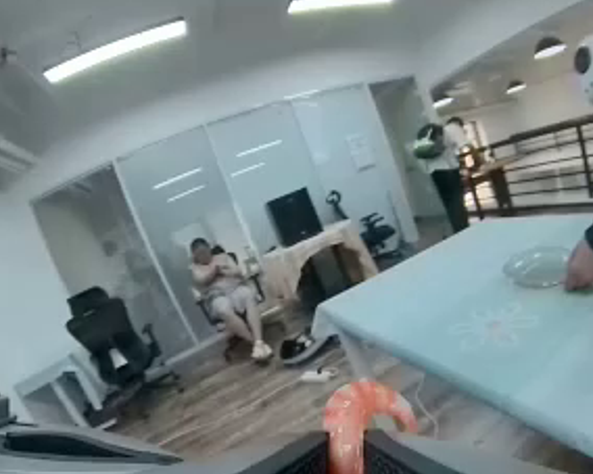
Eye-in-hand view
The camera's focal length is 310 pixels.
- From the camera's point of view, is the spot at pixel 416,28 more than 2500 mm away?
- Yes.
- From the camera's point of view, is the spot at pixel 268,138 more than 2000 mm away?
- Yes.
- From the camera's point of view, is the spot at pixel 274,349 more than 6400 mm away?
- No.
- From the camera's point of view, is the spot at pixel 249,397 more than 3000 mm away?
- No.
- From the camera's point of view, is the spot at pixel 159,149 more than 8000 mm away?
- No.
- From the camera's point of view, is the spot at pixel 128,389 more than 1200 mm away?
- Yes.
